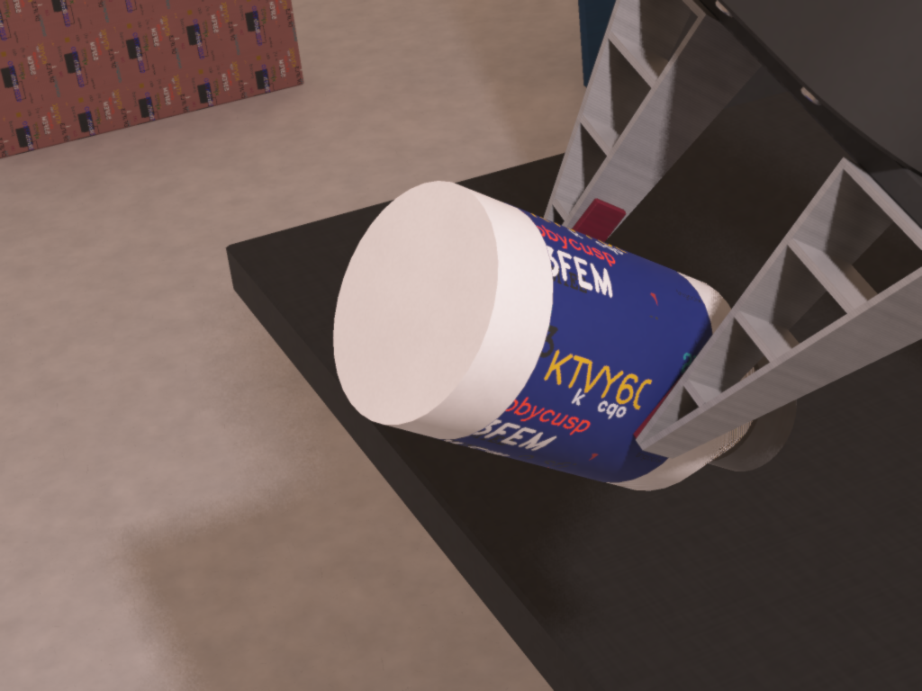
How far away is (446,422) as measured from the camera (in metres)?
0.322

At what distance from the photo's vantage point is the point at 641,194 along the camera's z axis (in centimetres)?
37.5

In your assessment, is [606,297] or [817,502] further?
[817,502]

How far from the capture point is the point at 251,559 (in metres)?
2.075

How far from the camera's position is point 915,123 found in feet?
0.981

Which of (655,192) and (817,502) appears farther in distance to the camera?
(655,192)

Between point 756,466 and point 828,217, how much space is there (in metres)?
0.092

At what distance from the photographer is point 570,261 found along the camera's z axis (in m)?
0.329

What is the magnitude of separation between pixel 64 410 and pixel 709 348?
2.231 meters

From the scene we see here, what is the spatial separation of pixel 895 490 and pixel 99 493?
1.761 meters

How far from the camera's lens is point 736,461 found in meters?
0.387

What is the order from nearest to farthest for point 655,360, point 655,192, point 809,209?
point 809,209
point 655,360
point 655,192

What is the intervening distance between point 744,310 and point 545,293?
41mm

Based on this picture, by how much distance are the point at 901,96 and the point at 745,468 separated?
122 millimetres

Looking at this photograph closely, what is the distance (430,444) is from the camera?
688mm

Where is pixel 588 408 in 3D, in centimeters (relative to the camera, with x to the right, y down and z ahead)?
(2.6, 1.3, 33.3)

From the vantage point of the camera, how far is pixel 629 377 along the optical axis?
1.101ft

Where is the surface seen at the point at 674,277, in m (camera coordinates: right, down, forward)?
(0.047, -0.015, 0.359)

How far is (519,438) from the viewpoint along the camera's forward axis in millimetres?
333

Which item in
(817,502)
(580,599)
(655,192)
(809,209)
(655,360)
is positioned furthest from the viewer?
(655,192)

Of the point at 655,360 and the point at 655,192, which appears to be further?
the point at 655,192

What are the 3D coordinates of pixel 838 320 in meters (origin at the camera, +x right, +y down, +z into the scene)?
(0.071, -0.005, 0.305)

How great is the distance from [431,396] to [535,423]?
2.5 cm
